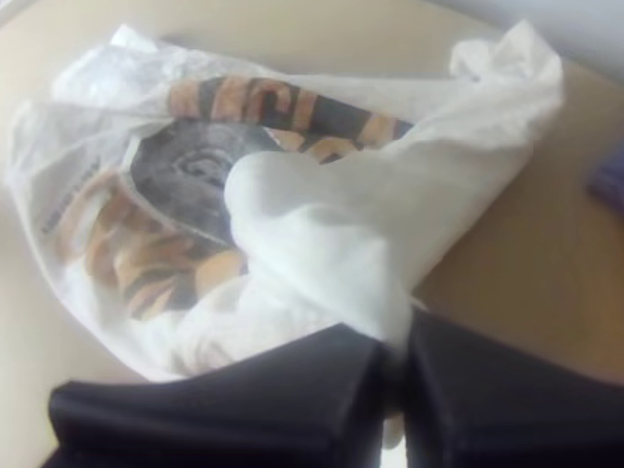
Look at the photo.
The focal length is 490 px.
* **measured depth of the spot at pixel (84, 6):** 0.642 m
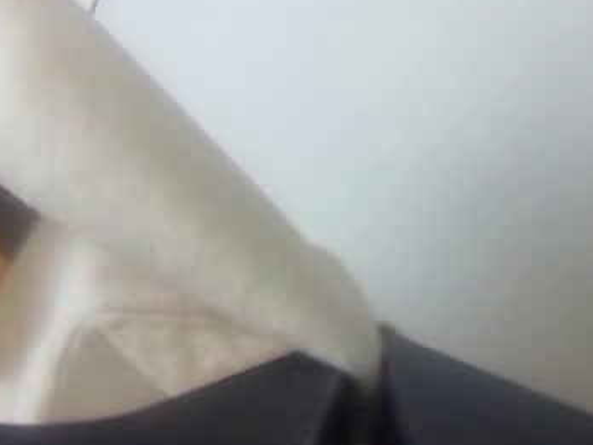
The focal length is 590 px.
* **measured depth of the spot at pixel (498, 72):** 0.692 m
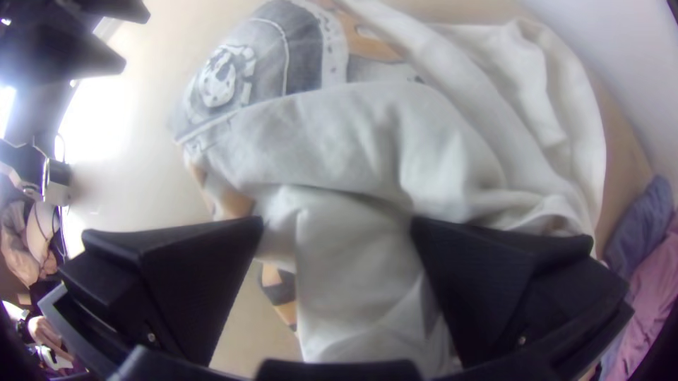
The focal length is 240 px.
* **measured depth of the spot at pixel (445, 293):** 0.072 m
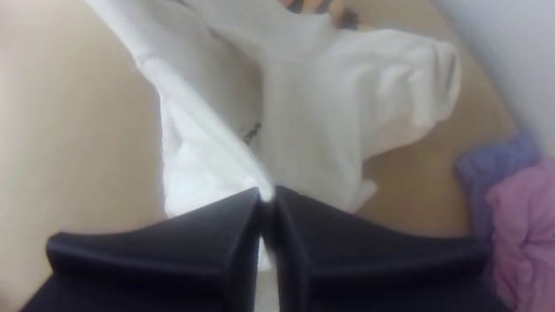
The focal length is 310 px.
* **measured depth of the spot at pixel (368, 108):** 0.251 m
